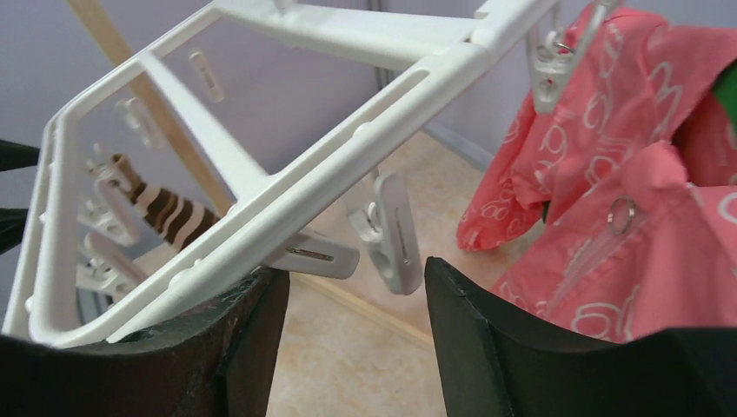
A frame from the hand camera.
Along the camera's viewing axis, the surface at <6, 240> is 30.9 centimetres out.
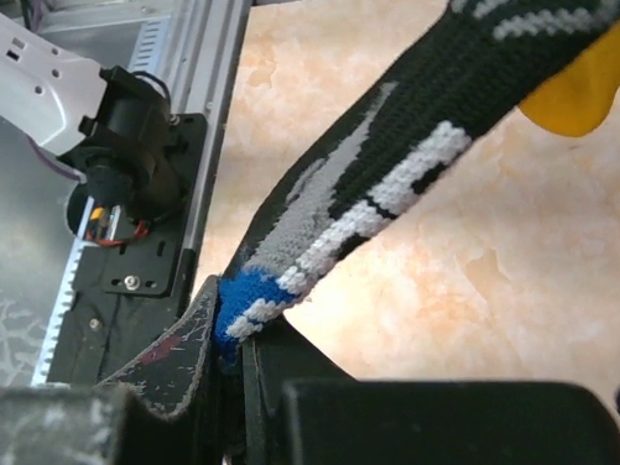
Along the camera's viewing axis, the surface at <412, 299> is 43.4 centimetres out.
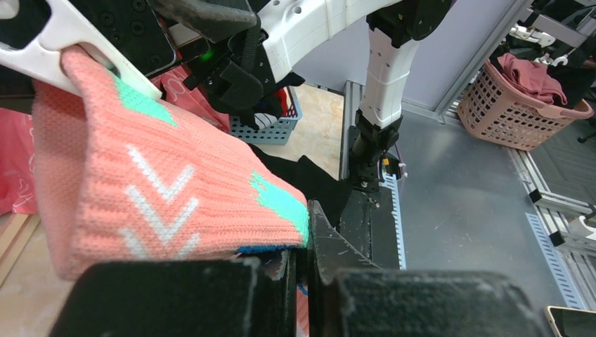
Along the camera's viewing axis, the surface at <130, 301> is 3.1 centimetres out.
